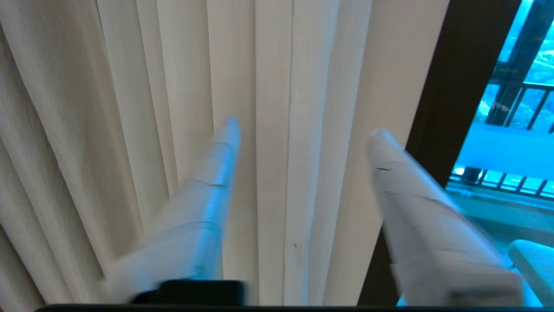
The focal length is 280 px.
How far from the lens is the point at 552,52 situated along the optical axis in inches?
18.46
